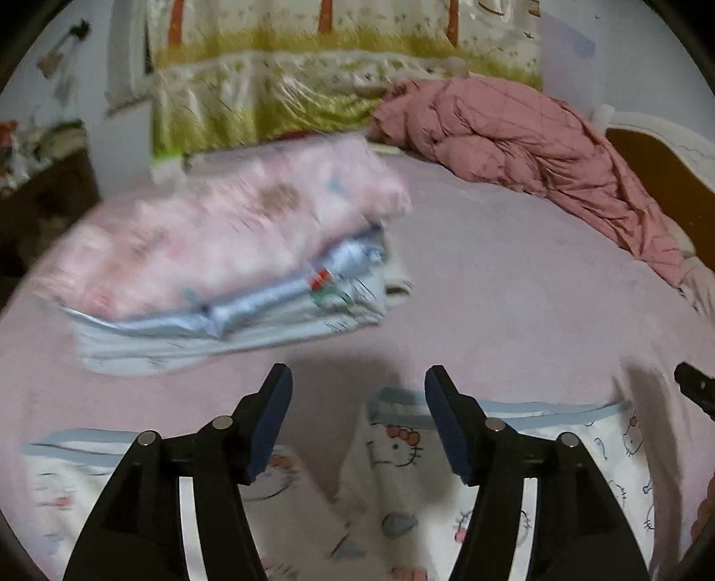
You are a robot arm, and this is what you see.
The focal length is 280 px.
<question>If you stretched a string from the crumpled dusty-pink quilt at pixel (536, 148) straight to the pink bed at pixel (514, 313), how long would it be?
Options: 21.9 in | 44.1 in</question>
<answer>21.9 in</answer>
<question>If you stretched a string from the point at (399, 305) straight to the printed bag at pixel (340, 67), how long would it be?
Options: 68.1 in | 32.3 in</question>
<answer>32.3 in</answer>
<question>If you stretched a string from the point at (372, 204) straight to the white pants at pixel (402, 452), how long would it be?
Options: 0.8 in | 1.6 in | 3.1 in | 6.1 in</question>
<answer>6.1 in</answer>
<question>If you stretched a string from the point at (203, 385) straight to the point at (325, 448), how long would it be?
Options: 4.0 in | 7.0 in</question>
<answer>4.0 in</answer>
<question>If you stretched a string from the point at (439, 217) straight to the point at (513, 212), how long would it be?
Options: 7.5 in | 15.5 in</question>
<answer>7.5 in</answer>
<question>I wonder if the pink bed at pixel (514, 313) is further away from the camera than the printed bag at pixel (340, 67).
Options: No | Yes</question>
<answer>No</answer>
